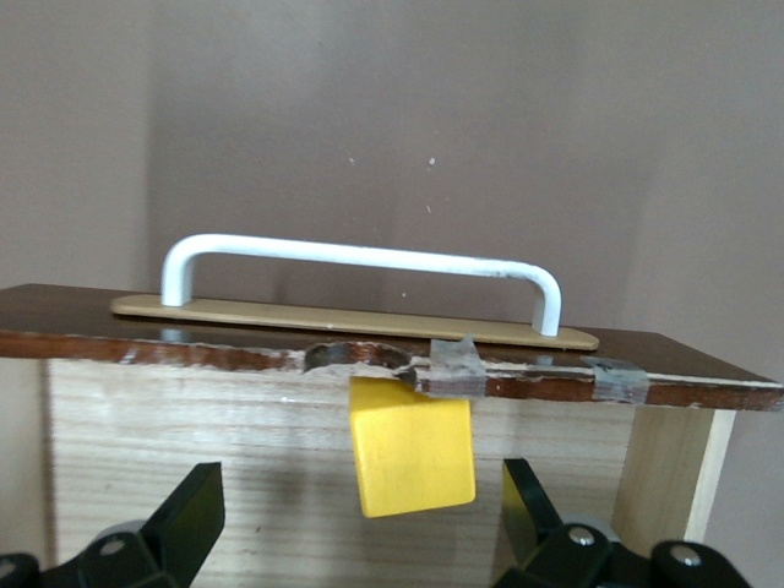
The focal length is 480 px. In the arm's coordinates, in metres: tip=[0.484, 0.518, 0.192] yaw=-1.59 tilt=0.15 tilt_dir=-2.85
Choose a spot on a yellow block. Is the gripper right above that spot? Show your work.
Yellow block: pixel (412, 437)
Spot straight below the gripper: (364, 431)
Error right in the picture: about 0.019 m
Error up in the picture: about -0.004 m
Picture right, in the arm's axes = (cos(yaw), sin(yaw)) = (cos(-1.59), sin(-1.59)) = (-0.019, -1.000)
Picture up, in the arm's axes = (-sin(yaw), cos(yaw)) = (1.000, -0.019)
Move = error right * picture right + error up * picture up = 0.019 * (-0.019, -1.000) + (-0.004) * (1.000, -0.019) = (-0.004, -0.019) m
Target = tip + move = (0.484, 0.518) + (-0.004, -0.019) = (0.480, 0.499) m
Distance to move = sqrt((-0.004)^2 + (-0.019)^2) = 0.019 m
Lined up (within 0.02 m)? 0.019 < 0.02, so yes
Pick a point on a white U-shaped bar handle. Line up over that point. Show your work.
White U-shaped bar handle: pixel (180, 257)
Spot straight below the gripper: (364, 431)
Error right in the picture: about -0.071 m
Error up in the picture: about 0.068 m
Picture right, in the arm's axes = (cos(yaw), sin(yaw)) = (cos(-1.59), sin(-1.59)) = (-0.019, -1.000)
Picture up, in the arm's axes = (-sin(yaw), cos(yaw)) = (1.000, -0.019)
Move = error right * picture right + error up * picture up = -0.071 * (-0.019, -1.000) + 0.068 * (1.000, -0.019) = (0.069, 0.070) m
Target = tip + move = (0.484, 0.518) + (0.069, 0.070) = (0.553, 0.588) m
Distance to move = sqrt(0.069^2 + 0.070^2) = 0.098 m
Lined up before moving (within 0.02 m)? 0.098 >= 0.02, so no
